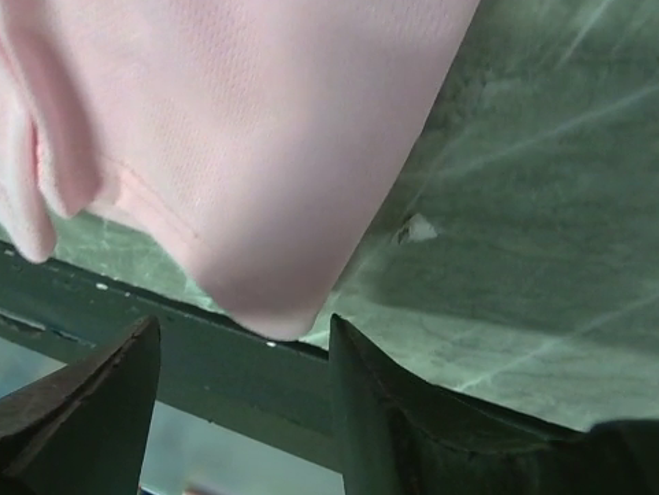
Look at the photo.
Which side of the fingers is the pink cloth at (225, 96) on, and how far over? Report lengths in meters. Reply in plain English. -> 0.002 metres left.
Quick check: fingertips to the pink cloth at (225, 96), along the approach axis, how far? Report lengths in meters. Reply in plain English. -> 0.016 metres in the pointing direction.
